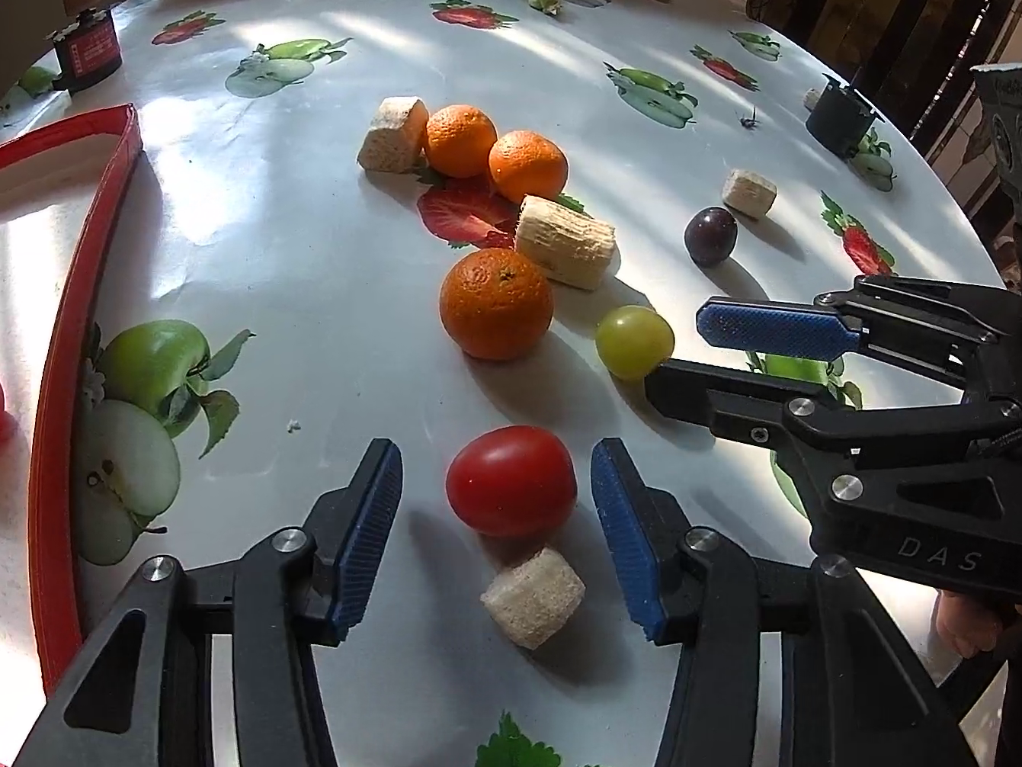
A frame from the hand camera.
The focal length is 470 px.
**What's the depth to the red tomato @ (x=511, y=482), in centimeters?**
The red tomato @ (x=511, y=482) sits 11.1 centimeters from the camera.

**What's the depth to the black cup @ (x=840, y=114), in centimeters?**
The black cup @ (x=840, y=114) sits 31.3 centimeters from the camera.

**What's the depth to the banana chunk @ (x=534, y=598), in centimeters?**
The banana chunk @ (x=534, y=598) sits 10.0 centimeters from the camera.

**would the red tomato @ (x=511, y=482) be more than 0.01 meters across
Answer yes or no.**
Yes.

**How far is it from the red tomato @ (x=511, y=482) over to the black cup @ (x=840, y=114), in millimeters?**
In the real scene, the red tomato @ (x=511, y=482) and the black cup @ (x=840, y=114) are separated by 442 millimeters, point to point.

